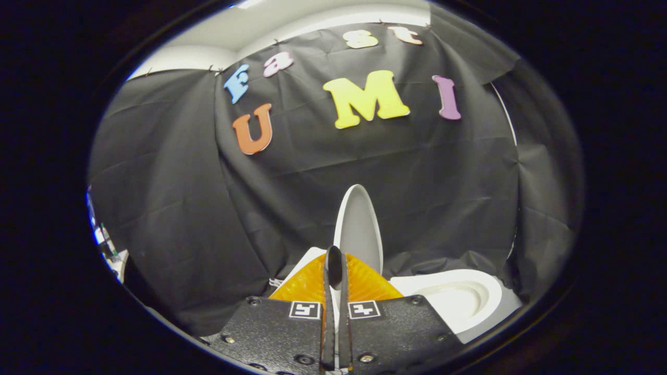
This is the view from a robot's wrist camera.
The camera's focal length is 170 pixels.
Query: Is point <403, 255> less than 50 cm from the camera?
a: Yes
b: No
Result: b
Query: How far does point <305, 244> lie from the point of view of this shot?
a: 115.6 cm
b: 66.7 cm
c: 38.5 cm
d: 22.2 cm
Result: a
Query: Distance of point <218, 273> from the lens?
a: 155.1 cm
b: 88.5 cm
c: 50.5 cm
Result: b
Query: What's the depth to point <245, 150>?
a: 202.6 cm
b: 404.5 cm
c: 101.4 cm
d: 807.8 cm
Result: c
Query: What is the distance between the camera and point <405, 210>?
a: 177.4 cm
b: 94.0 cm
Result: b
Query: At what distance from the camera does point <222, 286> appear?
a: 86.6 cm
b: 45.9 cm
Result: a
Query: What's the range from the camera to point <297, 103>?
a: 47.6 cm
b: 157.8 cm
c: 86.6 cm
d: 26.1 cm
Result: c
